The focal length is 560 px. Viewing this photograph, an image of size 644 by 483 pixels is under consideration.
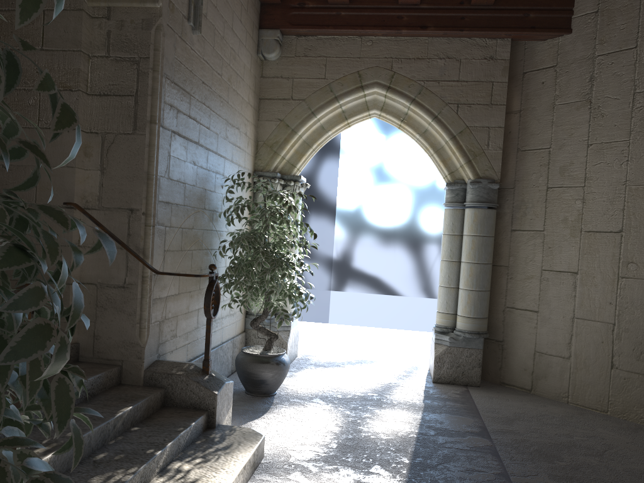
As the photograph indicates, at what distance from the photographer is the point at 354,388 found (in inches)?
175

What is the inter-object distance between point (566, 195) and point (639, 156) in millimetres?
589

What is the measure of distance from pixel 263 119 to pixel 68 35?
2.20 metres

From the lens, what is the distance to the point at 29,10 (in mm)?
603

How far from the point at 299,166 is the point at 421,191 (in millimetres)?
2051

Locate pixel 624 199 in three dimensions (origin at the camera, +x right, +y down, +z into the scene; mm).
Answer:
(2224, -502, 4092)

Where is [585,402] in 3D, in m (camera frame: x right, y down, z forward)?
(2.02, 1.04, 4.29)

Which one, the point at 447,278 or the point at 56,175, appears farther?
the point at 447,278

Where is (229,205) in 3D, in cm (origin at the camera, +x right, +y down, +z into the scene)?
(-72, -48, 431)

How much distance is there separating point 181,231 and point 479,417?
238 centimetres

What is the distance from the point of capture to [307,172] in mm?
6791

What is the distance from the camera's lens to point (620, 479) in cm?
293

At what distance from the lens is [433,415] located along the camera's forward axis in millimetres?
3852

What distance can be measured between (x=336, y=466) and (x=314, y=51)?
3542mm

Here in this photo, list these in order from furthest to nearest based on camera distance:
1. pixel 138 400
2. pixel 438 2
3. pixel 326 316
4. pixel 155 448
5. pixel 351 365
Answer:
1. pixel 326 316
2. pixel 351 365
3. pixel 438 2
4. pixel 138 400
5. pixel 155 448

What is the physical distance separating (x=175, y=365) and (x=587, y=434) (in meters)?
2.68

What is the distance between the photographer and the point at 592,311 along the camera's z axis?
168 inches

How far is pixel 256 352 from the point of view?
13.2 feet

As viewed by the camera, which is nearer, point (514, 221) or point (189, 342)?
point (189, 342)

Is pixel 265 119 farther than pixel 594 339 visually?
Yes

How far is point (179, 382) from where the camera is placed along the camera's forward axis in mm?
2988

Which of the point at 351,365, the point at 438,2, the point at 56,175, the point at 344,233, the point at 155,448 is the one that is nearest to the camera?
the point at 155,448

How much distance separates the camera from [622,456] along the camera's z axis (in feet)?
10.8
